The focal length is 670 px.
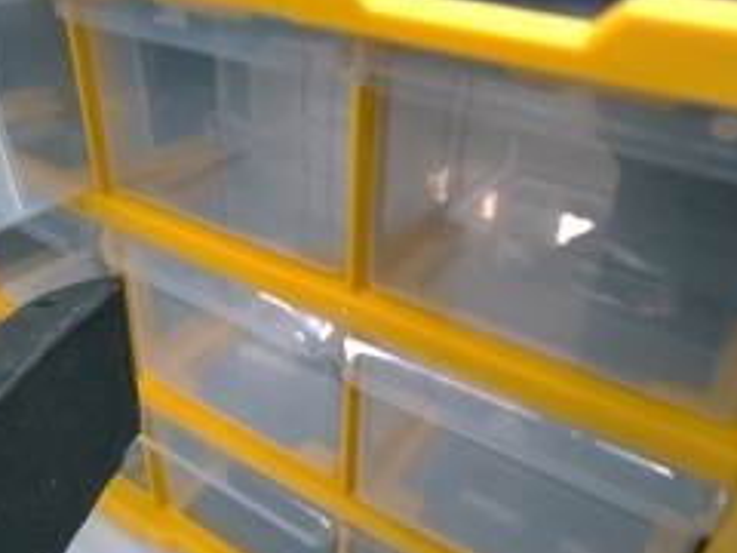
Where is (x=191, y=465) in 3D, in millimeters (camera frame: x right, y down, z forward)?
(-80, 85, 307)

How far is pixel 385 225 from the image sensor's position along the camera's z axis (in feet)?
0.66

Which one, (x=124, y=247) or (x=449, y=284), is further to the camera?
(x=124, y=247)

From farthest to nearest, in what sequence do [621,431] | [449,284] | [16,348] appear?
1. [449,284]
2. [621,431]
3. [16,348]

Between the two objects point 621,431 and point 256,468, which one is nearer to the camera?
point 621,431

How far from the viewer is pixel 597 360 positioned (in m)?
0.18

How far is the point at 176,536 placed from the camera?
357 millimetres

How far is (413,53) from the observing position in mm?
160

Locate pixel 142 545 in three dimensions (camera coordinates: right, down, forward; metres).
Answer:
(-0.126, 0.150, 0.378)

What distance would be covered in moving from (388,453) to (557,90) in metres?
0.15

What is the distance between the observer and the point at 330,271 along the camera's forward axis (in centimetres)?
22.1

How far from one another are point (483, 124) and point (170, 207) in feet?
0.44

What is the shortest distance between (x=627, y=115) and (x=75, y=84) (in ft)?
0.66

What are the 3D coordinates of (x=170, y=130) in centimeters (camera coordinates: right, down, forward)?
(-7.0, -5.2, 23.6)

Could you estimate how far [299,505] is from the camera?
278 millimetres

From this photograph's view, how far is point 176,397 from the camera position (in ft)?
1.01

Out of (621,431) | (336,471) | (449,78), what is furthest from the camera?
(336,471)

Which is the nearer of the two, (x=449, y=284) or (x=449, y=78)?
(x=449, y=78)

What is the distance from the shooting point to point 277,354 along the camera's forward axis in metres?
0.26

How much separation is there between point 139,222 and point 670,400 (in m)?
0.20

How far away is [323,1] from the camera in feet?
0.54

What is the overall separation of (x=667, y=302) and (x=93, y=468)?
135 millimetres

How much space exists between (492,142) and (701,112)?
53 mm
